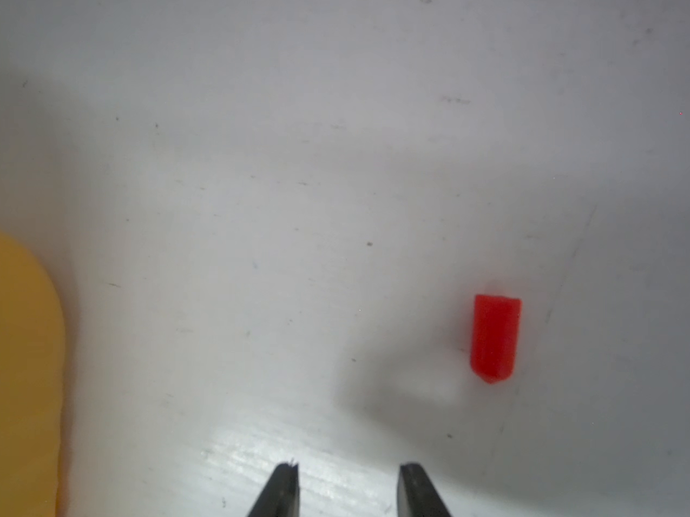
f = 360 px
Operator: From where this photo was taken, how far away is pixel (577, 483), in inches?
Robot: 4.2 inches
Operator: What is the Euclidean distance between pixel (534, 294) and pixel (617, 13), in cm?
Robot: 7.7 centimeters
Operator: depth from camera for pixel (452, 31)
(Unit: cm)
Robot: 11.3 centimeters
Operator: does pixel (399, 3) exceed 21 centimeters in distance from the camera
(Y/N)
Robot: N
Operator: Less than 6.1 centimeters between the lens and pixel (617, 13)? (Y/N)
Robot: N
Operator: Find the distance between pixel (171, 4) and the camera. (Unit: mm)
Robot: 129 millimeters
